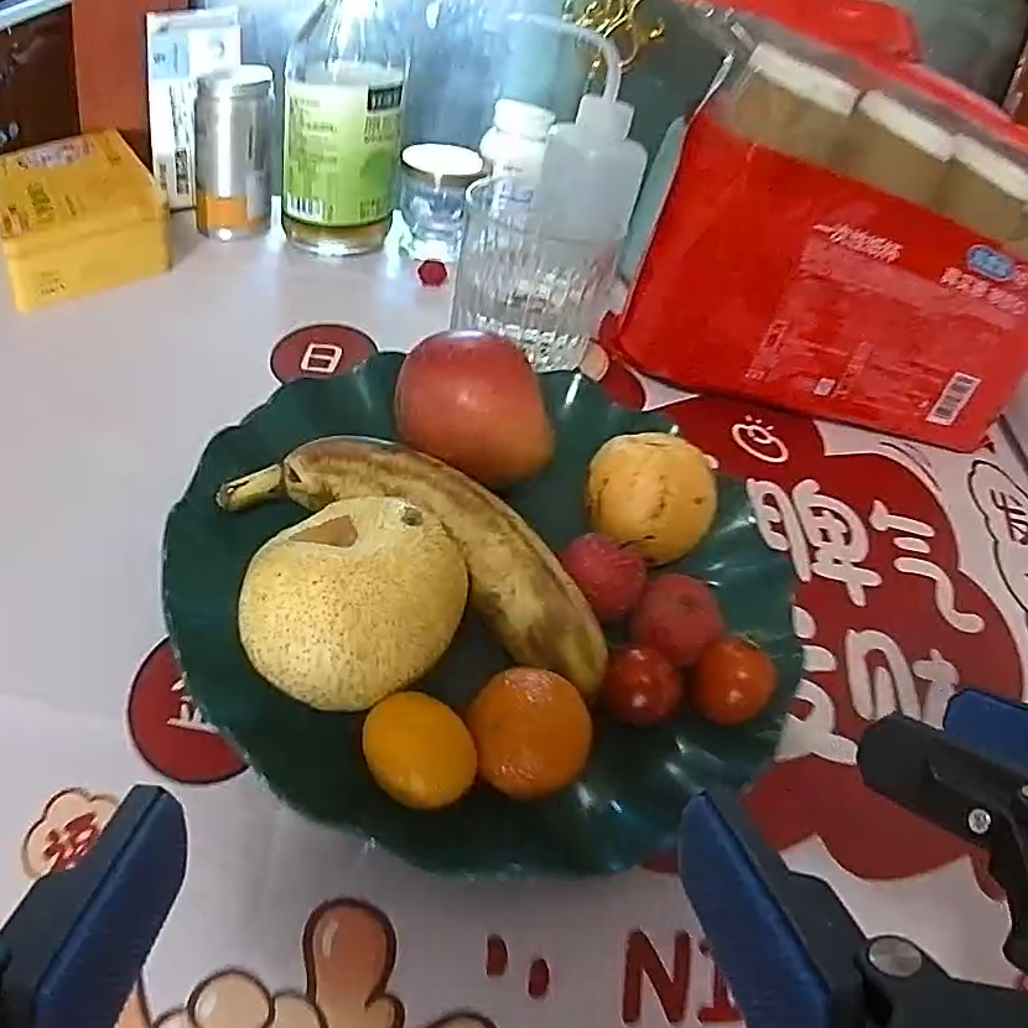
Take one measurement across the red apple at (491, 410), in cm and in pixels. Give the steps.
True size ≈ 5.9 cm
Edge pixels: (394, 410), (545, 410)
Size in the image = 545 - 394 = 151 px
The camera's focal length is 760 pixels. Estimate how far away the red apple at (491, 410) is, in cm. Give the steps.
Depth = focal length · true size / size in the image = 760 · 5.9 / 151 = 29.7 cm
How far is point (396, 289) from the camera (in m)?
0.434
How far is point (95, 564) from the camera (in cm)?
28.5
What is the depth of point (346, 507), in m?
0.242
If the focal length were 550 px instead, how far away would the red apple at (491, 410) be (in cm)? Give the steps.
Depth = focal length · true size / size in the image = 550 · 5.9 / 151 = 21.5 cm
